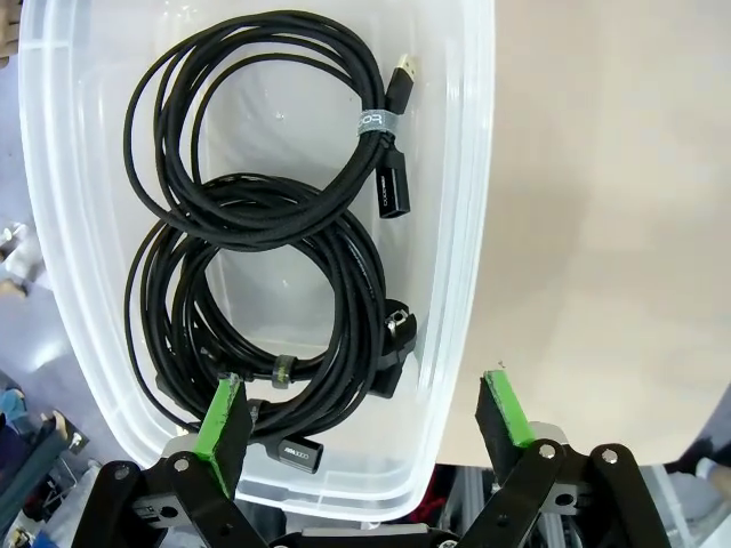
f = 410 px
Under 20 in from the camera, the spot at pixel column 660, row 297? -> Yes
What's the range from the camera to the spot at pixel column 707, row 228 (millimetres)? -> Roughly 232 mm
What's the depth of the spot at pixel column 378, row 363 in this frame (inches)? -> Roughly 8.8 in
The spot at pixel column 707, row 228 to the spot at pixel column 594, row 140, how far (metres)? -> Roughly 0.123 m
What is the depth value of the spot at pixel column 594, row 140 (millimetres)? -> Roughly 223 mm
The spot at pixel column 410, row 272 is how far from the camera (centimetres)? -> Roughly 27.7 cm
